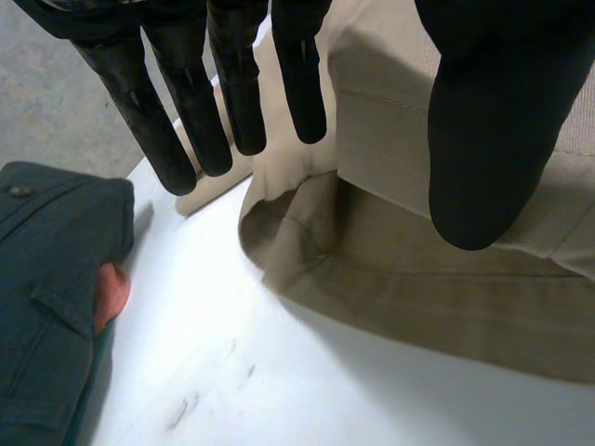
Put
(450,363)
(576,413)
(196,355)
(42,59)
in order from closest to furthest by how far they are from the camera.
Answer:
1. (576,413)
2. (450,363)
3. (196,355)
4. (42,59)

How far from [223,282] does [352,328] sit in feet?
0.368

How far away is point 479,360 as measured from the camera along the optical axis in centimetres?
12.1

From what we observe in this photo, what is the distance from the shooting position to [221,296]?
0.235m

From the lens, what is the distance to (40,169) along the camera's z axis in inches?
13.33

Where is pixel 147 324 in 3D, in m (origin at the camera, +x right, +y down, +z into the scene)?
(-0.115, 0.075, 0.276)

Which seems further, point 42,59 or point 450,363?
point 42,59

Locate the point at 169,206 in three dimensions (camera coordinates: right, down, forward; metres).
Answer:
(-0.141, -0.021, 0.400)

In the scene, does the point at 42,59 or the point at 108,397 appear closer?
the point at 108,397

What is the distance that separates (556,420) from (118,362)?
270mm

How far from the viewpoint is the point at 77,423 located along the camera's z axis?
9.87 inches

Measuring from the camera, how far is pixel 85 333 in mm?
277

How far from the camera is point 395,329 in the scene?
0.480 ft

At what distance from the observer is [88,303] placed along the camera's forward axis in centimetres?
30.0

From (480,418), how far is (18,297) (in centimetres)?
28.3

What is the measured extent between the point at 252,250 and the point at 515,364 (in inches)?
5.94

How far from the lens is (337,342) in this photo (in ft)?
0.521

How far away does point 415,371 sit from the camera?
13.1 cm

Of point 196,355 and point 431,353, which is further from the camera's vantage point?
point 196,355

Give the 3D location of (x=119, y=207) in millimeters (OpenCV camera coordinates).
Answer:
(-181, -19, 367)

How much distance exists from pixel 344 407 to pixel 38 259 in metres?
0.256

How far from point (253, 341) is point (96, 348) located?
18.2cm

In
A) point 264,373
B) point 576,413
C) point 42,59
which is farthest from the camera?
point 42,59
